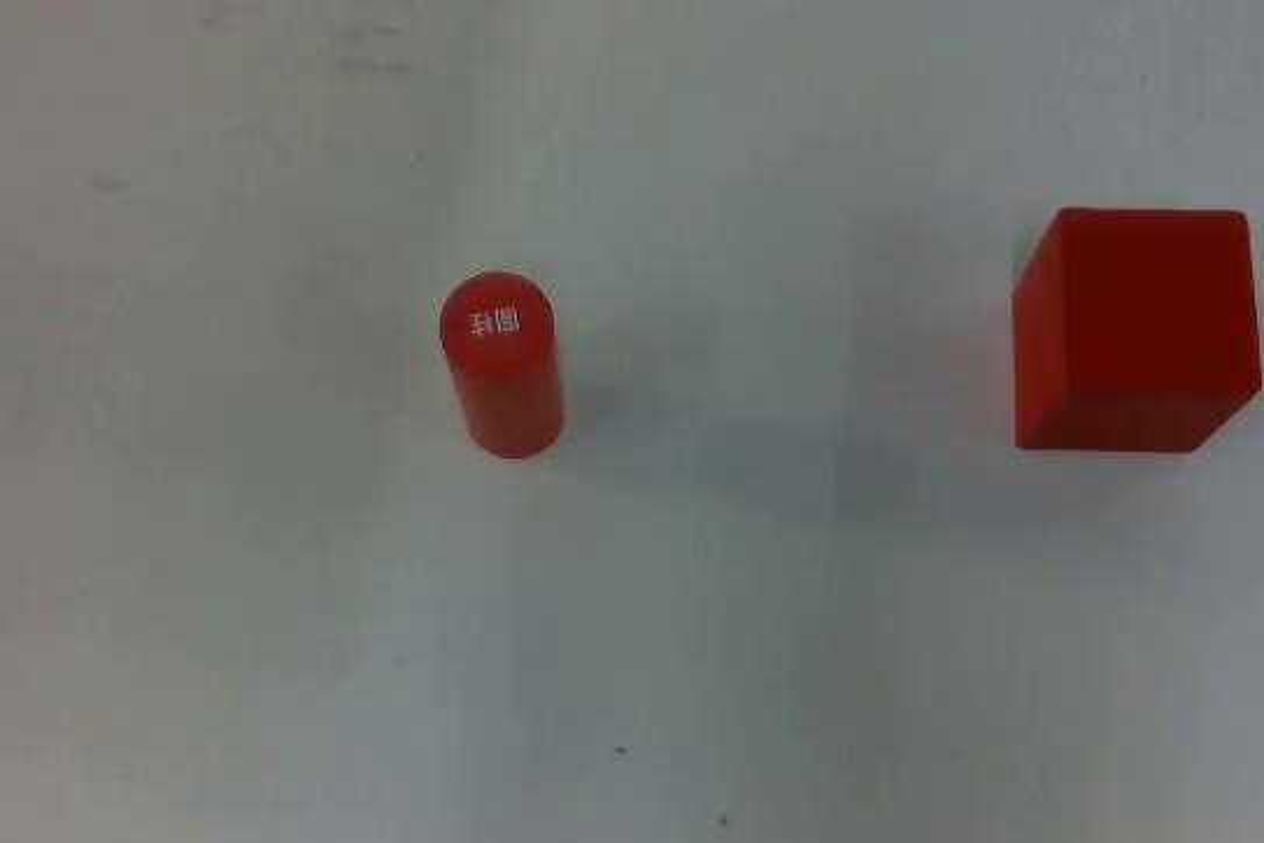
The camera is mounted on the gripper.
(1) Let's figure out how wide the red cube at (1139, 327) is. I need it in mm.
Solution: Approximately 66 mm.
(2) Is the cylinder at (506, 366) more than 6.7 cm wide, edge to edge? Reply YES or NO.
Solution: NO
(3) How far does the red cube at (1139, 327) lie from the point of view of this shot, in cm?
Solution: Approximately 36.3 cm.
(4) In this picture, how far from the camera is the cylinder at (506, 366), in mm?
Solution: Depth: 354 mm.
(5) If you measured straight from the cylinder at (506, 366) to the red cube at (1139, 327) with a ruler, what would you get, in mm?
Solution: Around 161 mm, point to point.
